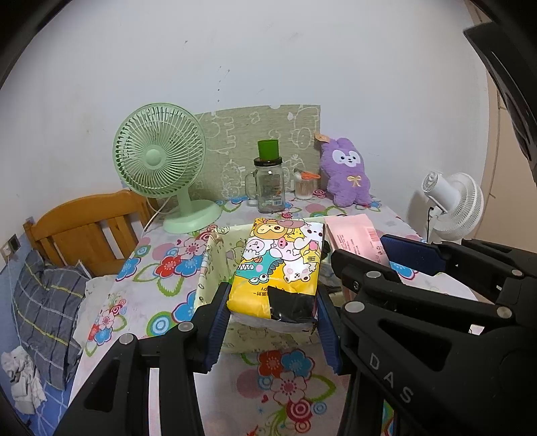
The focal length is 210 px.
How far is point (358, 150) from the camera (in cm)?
61.8
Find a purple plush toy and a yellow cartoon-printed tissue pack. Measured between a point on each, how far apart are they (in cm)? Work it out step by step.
Purple plush toy: pixel (349, 185), depth ~ 52.7 cm
Yellow cartoon-printed tissue pack: pixel (282, 250), depth ~ 12.3 cm
Difference in the image plane ~ 25.3 cm
Depth difference = 52.7 - 12.3 = 40.4 cm
Straight-line distance = sqrt(difference in the image plane**2 + depth difference**2) = sqrt(25.3**2 + 40.4**2) = 47.7 cm
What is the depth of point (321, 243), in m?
0.125
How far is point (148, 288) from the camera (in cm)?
33.2
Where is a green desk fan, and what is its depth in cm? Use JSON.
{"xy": [159, 144], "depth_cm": 33.5}
